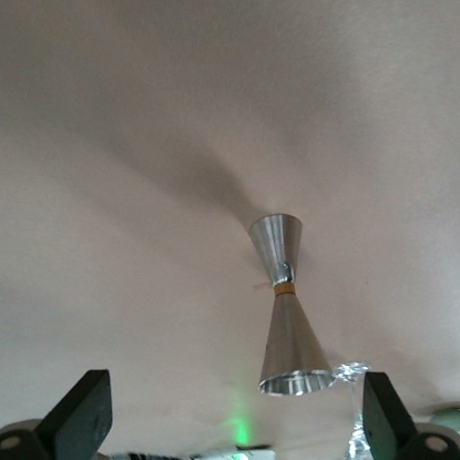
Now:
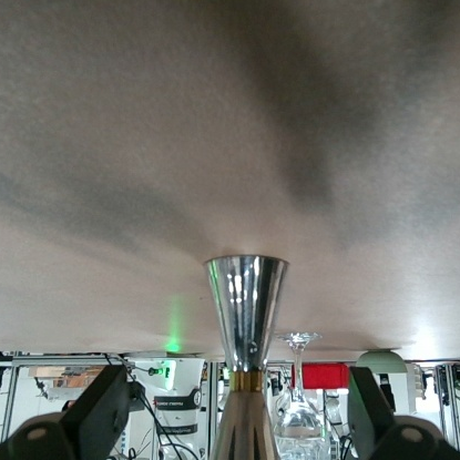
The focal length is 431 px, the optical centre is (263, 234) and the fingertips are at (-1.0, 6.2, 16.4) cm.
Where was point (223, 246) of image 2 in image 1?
[257, 206]
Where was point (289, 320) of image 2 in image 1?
[329, 337]
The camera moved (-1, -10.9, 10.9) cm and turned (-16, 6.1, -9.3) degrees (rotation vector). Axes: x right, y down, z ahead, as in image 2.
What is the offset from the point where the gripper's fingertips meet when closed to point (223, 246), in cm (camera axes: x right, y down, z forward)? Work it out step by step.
Match in image 1: (257, 206)
Lens distortion: small
With the camera's turn undone = (257, 206) rotated by (16, -6.1, 9.3) degrees = (224, 75)
Shift in y = 75 - 246 = -171 px
Pixels from centre = 75 - 234 = -159 px
Depth = (focal length · move down - pixels from centre · move ahead) / shift = (431 · (-10.9) - (-159) · 10.9) / (-171) = (-4697.9 - (-1733.1)) / (-171) = -2964.8 / (-171) = 17.3 cm
Right of the camera = (x - centre x) · depth / focal length = (223 - 263) · 17.3 / 431 = -1.6 cm
Down from the camera = (y - centre y) · depth / focal length = (246 - 234) · 17.3 / 431 = 0.5 cm
Offset = (right, down, depth) - fingertips = (-1.6, 0.5, 17.3) - (-1.0, 6.2, 16.4) = (-0.6, -5.7, 0.9) cm
Would closing now pinch that exact spot? no
